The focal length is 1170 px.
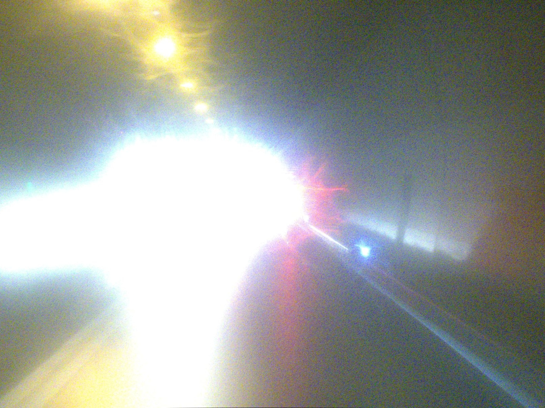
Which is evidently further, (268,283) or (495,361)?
(268,283)

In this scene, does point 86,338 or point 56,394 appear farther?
point 86,338

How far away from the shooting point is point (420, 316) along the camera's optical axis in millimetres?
13373

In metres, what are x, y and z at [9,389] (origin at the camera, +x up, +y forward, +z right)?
(-1.32, 8.32, -1.87)

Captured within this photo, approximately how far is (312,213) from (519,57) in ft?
40.9

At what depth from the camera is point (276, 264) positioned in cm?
2757

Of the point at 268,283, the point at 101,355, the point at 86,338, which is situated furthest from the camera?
the point at 268,283

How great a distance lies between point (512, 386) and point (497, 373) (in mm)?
626

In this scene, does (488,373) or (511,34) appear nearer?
(488,373)

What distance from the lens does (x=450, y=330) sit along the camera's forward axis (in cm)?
1206

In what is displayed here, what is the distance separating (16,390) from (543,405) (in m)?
3.69

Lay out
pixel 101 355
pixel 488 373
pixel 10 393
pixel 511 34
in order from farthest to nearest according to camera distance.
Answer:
pixel 511 34
pixel 101 355
pixel 488 373
pixel 10 393

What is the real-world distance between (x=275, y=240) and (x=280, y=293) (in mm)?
1231

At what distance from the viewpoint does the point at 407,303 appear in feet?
49.6

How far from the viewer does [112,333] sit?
11997 millimetres

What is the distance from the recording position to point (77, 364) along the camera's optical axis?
32.0 ft

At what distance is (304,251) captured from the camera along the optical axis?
27524 mm

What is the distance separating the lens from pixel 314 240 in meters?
27.6

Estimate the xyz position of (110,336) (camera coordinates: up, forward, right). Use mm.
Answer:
(-1342, 11847, -1643)

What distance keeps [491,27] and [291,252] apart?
11.6 metres

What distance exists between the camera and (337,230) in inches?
1086

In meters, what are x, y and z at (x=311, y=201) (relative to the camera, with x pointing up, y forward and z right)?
(0.06, 27.60, 0.92)

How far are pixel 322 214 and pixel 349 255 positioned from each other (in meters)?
2.69
